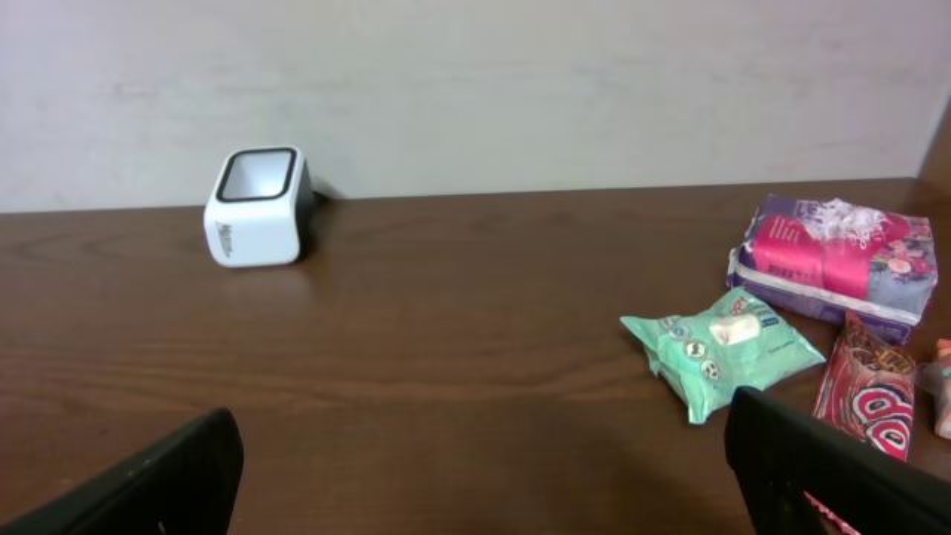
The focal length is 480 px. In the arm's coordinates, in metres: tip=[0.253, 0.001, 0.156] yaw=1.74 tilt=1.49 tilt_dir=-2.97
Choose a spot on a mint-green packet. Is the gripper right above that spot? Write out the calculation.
Mint-green packet: at (719, 352)
Spot straight below the gripper: below the picture
Gap right in the picture ≈ 0.151 m
Gap up in the picture ≈ 0.173 m
Picture right, in the arm's axes = (cos(yaw), sin(yaw)) = (cos(1.74), sin(1.74)) = (-0.168, 0.986)
Picture up, in the arm's axes = (-sin(yaw), cos(yaw)) = (-0.986, -0.168)
Move = gap right * picture right + gap up * picture up = 0.151 * (-0.168, 0.986) + 0.173 * (-0.986, -0.168) = (-0.196, 0.120) m
New position = tip + move = (0.253, 0.001) + (-0.196, 0.120) = (0.057, 0.121) m
Distance to move = sqrt((-0.196)^2 + 0.120^2) = 0.230 m
Lined up (within 0.02 m)? 0.230 >= 0.02, so no
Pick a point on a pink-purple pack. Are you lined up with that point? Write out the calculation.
Pink-purple pack: at (829, 260)
Spot straight below the gripper: below the picture
Gap right in the picture ≈ 0.262 m
Gap up in the picture ≈ 0.248 m
Picture right, in the arm's axes = (cos(yaw), sin(yaw)) = (cos(1.74), sin(1.74)) = (-0.168, 0.986)
Picture up, in the arm's axes = (-sin(yaw), cos(yaw)) = (-0.986, -0.168)
Move = gap right * picture right + gap up * picture up = 0.262 * (-0.168, 0.986) + 0.248 * (-0.986, -0.168) = (-0.289, 0.217) m
New position = tip + move = (0.253, 0.001) + (-0.289, 0.217) = (-0.036, 0.218) m
Distance to move = sqrt((-0.289)^2 + 0.217^2) = 0.361 m
Lined up (within 0.02 m)? 0.361 >= 0.02, so no
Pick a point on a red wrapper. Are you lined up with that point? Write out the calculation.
Red wrapper: at (868, 394)
Spot straight below the gripper: below the picture
Gap right in the picture ≈ 0.234 m
Gap up in the picture ≈ 0.150 m
Picture right, in the arm's axes = (cos(yaw), sin(yaw)) = (cos(1.74), sin(1.74)) = (-0.168, 0.986)
Picture up, in the arm's axes = (-sin(yaw), cos(yaw)) = (-0.986, -0.168)
Move = gap right * picture right + gap up * picture up = 0.234 * (-0.168, 0.986) + 0.150 * (-0.986, -0.168) = (-0.187, 0.206) m
New position = tip + move = (0.253, 0.001) + (-0.187, 0.206) = (0.066, 0.207) m
Distance to move = sqrt((-0.187)^2 + 0.206^2) = 0.278 m
Lined up (within 0.02 m)? 0.278 >= 0.02, so no
